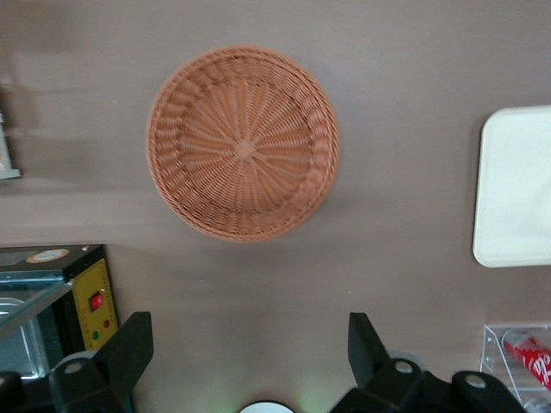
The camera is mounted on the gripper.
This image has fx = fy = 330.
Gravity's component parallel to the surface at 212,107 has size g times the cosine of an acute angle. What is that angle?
84 deg.
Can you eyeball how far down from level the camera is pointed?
76 deg.
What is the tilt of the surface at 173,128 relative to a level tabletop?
54 deg.
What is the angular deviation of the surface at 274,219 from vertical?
35 deg.
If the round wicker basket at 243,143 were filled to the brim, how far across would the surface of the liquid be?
269 millimeters.
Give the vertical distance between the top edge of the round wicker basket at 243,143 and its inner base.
49 millimeters.
